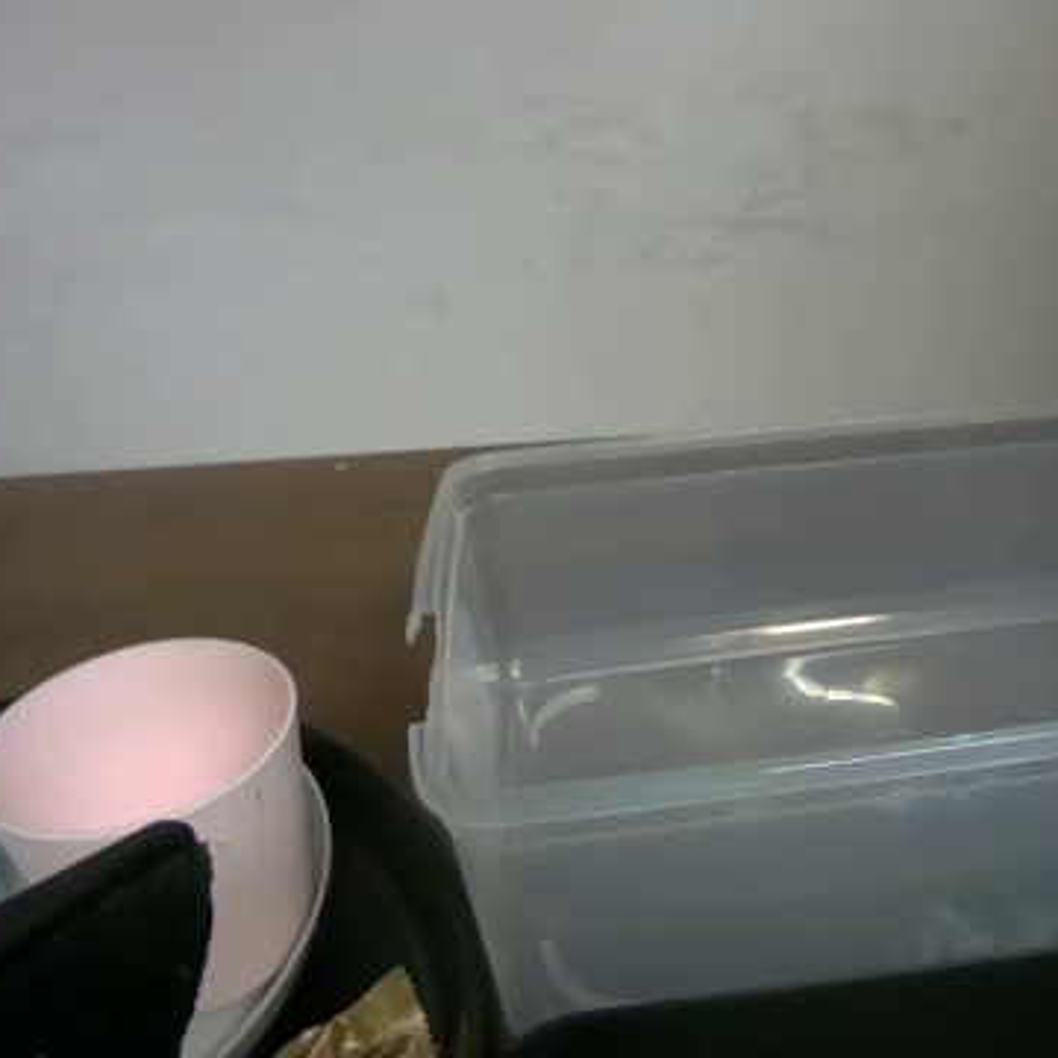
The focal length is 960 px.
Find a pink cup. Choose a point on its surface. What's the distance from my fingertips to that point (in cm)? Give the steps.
Where the fingertips would meet: at (653, 875), depth ≈ 9.5 cm
Pink cup: at (151, 736), depth ≈ 27.6 cm
Forward = object depth - fingertip depth = 27.6 - 9.5 = 18.1 cm
Right of the fingertips ≈ -14.7 cm
Down from the fingertips ≈ 2.6 cm
Total distance = √(forward² + right² + down²) = √(18.1² + (-14.7)² + 2.6²) = 23.5 cm
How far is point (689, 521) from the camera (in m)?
0.374
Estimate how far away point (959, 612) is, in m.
0.423
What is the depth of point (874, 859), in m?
0.228
